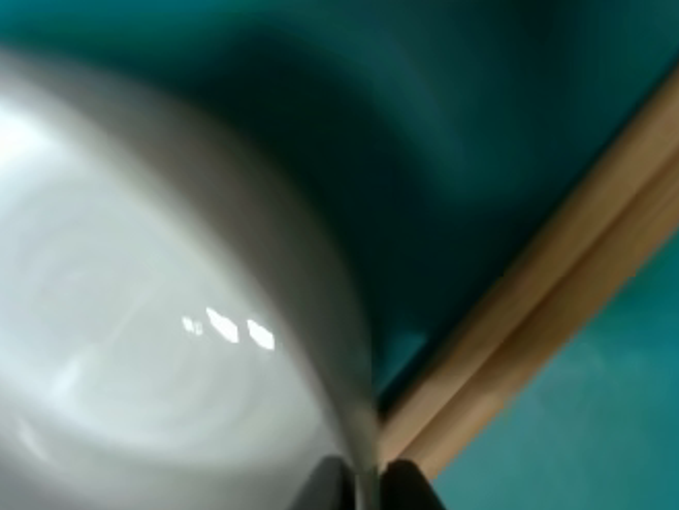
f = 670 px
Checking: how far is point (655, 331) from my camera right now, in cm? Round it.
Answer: It's about 11 cm away.
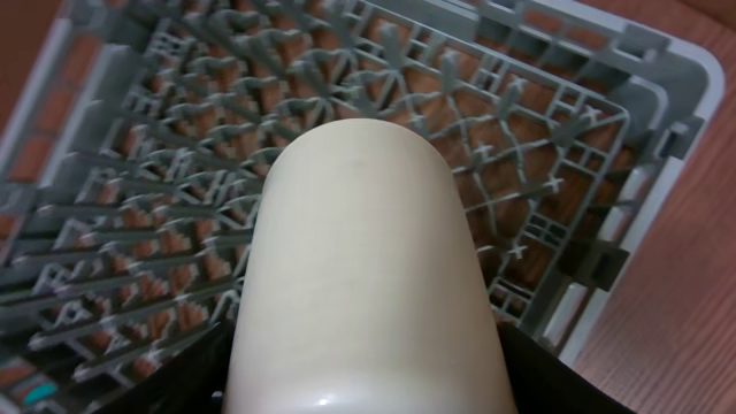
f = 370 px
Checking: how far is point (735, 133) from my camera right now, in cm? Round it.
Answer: It's about 31 cm away.
